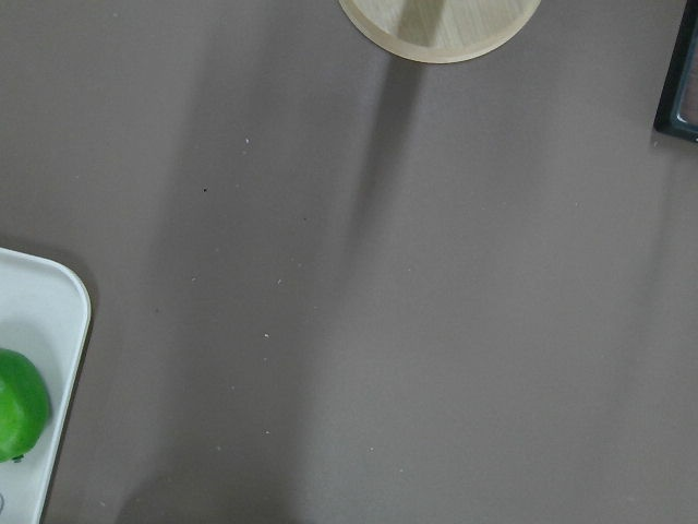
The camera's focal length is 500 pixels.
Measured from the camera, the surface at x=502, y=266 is 0.337 metres away.
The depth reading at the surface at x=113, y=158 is 0.340 metres.
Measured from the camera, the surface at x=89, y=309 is 0.332 metres away.
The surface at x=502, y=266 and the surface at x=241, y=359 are 0.185 metres apart.
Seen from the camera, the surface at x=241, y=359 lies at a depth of 0.338 metres.
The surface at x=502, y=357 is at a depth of 0.336 metres.
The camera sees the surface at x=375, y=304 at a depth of 0.337 metres.
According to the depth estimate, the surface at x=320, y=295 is 0.338 metres from the camera.
